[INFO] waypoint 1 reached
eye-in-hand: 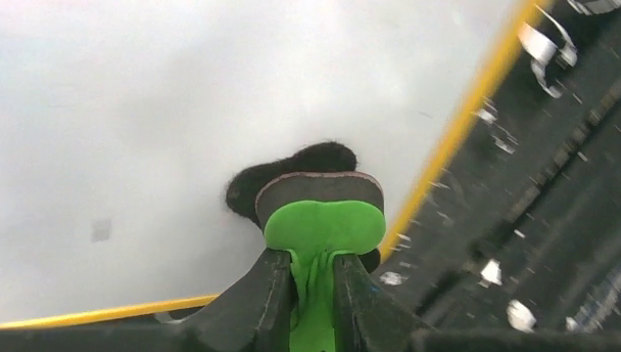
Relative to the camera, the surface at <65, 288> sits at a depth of 17.3 centimeters.
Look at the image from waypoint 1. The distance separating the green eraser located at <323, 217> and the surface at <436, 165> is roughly 10.3 centimeters.
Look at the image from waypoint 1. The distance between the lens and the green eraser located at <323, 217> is 12.2 centimeters.
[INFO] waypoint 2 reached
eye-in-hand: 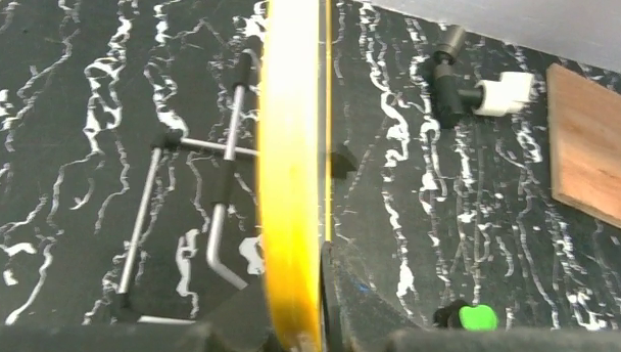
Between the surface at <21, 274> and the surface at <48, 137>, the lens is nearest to the surface at <21, 274>.
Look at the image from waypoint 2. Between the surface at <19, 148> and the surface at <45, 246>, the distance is 8.5 centimeters.
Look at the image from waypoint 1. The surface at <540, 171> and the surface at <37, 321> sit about 24.1 centimeters from each other.
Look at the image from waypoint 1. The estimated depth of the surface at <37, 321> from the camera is 17.5 centimeters.
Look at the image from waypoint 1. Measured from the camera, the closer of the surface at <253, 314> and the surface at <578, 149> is the surface at <253, 314>.
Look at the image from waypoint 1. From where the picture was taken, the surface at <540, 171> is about 22.3 centimeters away.
